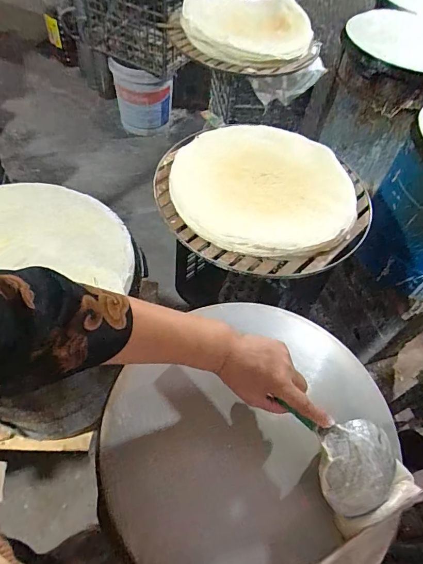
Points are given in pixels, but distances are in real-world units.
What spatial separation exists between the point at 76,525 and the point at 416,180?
121.2 cm

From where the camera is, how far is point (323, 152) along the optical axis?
735mm

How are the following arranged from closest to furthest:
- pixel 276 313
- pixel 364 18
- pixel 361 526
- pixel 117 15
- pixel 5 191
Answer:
1. pixel 361 526
2. pixel 276 313
3. pixel 5 191
4. pixel 364 18
5. pixel 117 15

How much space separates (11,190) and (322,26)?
94.1cm

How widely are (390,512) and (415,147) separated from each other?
613 mm

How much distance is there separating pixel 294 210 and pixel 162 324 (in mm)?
374

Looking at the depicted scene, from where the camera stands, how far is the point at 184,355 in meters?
0.419

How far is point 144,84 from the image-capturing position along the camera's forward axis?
1.707 m

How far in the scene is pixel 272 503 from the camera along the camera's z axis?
42.5 cm

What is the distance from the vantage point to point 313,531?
412mm

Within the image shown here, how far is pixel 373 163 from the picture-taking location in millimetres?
993

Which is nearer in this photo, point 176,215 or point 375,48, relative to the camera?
point 176,215

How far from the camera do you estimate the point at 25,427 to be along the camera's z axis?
2.355 ft

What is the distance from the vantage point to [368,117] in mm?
909

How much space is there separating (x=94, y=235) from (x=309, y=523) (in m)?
0.511

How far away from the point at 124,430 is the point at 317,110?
0.891 meters

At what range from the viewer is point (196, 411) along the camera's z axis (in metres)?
0.476

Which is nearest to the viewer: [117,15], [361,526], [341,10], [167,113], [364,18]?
[361,526]

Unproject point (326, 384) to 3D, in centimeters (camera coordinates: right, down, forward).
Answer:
(16.4, 14.6, 54.0)

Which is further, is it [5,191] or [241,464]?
[5,191]

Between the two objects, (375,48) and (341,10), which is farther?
(341,10)

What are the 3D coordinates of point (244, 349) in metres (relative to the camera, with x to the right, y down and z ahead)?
(0.037, 0.076, 0.426)

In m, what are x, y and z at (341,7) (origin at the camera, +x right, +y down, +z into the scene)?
(0.344, -0.726, 1.004)
